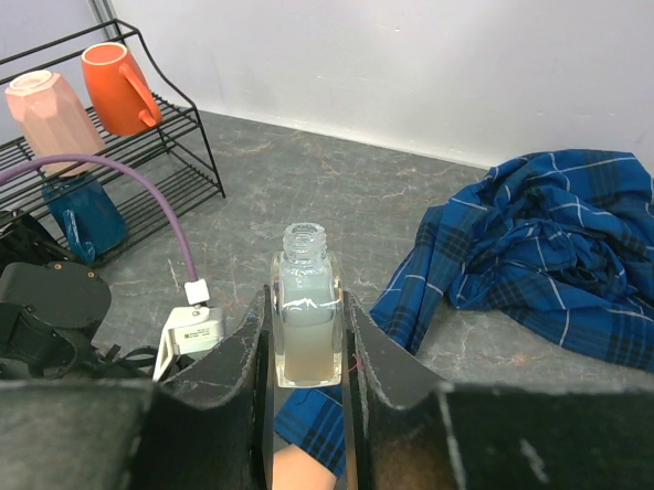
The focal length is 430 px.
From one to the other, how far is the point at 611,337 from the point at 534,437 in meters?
0.53

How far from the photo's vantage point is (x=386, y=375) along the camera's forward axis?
0.258ft

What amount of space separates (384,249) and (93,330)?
1.342ft

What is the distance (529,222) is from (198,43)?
27.44 inches

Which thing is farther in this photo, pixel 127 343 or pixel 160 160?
pixel 160 160

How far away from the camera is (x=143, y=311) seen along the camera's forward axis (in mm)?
568

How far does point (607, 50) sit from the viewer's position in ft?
1.87

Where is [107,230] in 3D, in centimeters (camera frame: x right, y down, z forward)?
(-31.8, -2.2, 61.7)

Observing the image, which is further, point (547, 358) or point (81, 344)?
point (547, 358)

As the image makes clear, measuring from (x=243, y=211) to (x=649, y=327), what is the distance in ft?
1.79

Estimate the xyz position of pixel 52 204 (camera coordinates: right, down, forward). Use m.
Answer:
(-0.366, -0.054, 0.563)

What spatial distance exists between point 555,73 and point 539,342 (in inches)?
15.03

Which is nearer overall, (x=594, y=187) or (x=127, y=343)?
(x=127, y=343)

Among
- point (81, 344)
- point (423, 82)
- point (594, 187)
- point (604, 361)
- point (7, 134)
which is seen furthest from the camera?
point (7, 134)

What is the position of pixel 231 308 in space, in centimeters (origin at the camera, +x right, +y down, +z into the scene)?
(-12.5, 8.3, 56.4)

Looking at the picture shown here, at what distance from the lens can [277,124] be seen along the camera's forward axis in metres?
0.87

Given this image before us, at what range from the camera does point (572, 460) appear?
0.04 m

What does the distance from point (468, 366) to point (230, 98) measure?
2.327 ft

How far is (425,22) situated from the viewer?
2.096ft

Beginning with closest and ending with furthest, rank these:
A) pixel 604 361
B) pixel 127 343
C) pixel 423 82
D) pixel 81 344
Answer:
1. pixel 81 344
2. pixel 604 361
3. pixel 127 343
4. pixel 423 82

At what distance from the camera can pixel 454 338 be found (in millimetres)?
516

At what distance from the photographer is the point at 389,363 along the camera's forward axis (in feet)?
0.28

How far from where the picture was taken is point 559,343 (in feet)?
1.64
